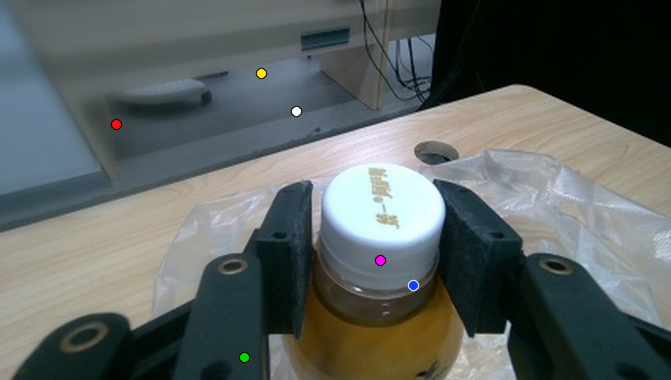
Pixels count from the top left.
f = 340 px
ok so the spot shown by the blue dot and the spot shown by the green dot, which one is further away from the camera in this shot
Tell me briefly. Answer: The spot shown by the blue dot, by depth.
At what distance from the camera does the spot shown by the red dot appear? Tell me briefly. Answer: 1.58 metres.
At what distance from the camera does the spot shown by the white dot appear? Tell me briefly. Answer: 1.67 metres, roughly.
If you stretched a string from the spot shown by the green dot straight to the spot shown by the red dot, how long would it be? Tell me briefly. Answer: ~1.86 metres
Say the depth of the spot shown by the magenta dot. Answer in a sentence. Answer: It's about 0.07 metres away.
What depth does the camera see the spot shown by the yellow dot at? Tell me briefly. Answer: Approximately 2.00 metres.
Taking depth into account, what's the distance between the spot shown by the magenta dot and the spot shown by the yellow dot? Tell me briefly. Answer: Around 2.10 metres, point to point.
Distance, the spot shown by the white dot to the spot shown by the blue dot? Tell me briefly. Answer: 1.66 metres
